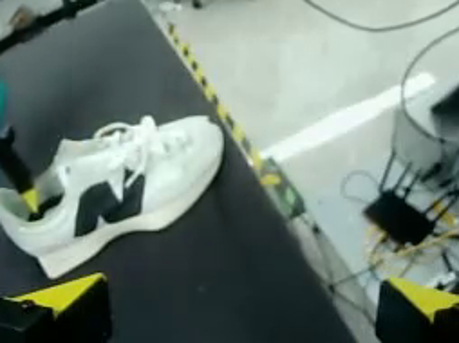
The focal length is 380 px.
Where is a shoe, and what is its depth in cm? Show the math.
Position in the image: (131, 179)
Opposite edges: (93, 140), (135, 230)
Size in the image = sqrt((135 - 93)^2 + (230 - 140)^2) = 99 px
Physical size: about 11.6 cm
Distance from the camera = focal length * physical size / size in the image = 380 * 11.6 / 99 = 44.5 cm
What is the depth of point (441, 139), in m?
0.95
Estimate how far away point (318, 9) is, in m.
2.26
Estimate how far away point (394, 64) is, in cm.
179.6
